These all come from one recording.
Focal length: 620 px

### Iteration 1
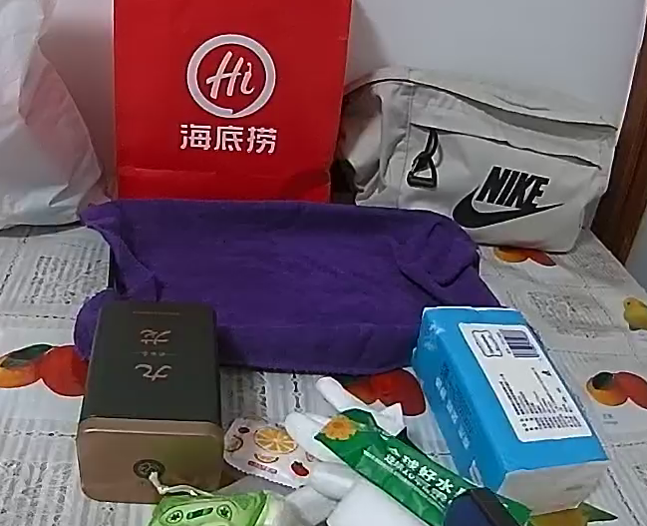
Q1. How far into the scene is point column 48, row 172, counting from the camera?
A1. 52.9 centimeters

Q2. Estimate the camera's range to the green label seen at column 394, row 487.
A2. 30.4 centimeters

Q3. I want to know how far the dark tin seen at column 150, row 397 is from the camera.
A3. 32.2 centimeters


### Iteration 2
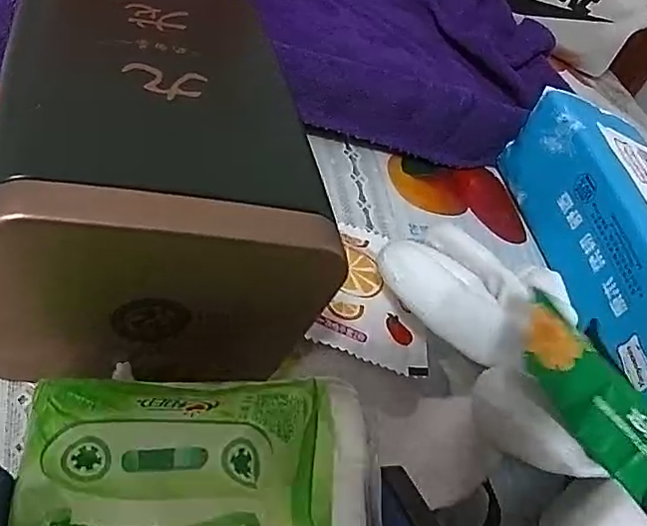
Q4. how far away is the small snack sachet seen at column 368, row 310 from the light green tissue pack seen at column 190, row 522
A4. 12.4 centimeters


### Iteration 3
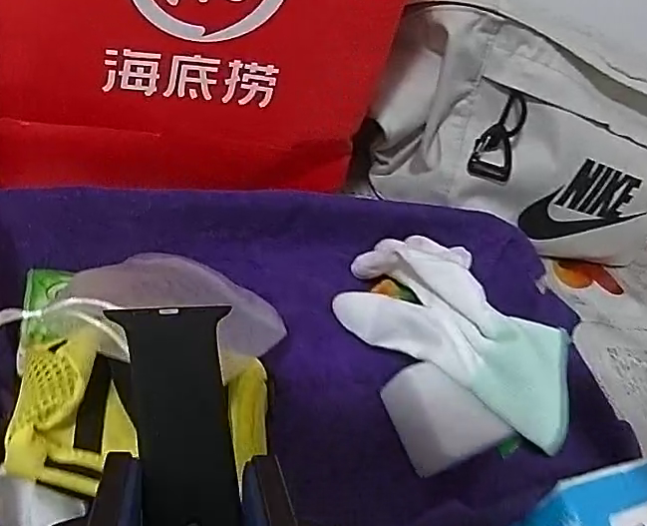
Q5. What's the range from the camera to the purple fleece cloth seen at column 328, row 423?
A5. 28.8 centimeters

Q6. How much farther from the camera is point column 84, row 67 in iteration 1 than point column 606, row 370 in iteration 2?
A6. 49.8 centimeters

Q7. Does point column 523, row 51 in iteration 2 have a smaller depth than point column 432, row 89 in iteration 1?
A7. yes

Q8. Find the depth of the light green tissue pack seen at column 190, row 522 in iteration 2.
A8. 9.3 centimeters

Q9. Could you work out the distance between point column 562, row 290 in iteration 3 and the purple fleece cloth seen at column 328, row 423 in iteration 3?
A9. 26.9 centimeters

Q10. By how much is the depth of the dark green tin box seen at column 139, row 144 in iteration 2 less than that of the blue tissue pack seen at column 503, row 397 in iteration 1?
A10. 26.3 centimeters

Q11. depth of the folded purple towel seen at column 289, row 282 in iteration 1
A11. 55.3 centimeters

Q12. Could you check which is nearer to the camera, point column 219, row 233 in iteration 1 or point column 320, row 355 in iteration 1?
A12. point column 320, row 355 in iteration 1

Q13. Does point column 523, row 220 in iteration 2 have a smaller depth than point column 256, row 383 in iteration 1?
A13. yes

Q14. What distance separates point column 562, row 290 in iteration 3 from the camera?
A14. 46.9 centimeters

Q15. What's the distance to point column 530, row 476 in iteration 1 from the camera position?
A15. 34.3 centimeters

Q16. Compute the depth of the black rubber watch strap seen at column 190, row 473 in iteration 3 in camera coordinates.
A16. 12.2 centimeters

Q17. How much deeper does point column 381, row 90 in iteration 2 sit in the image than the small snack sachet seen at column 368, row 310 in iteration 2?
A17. 4.2 centimeters

